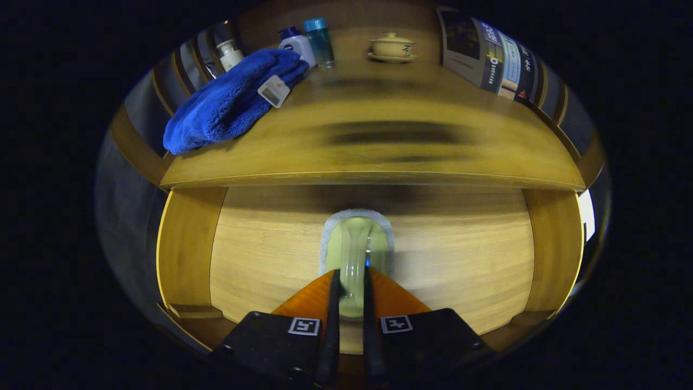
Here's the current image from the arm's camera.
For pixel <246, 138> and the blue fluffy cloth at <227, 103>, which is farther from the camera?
pixel <246, 138>

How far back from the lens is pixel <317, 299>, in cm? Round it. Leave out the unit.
9

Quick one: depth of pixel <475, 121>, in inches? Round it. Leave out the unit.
4

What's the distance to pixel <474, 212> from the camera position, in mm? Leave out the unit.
182

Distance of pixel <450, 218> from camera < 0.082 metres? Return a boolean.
false

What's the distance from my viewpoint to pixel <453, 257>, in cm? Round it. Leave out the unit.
16

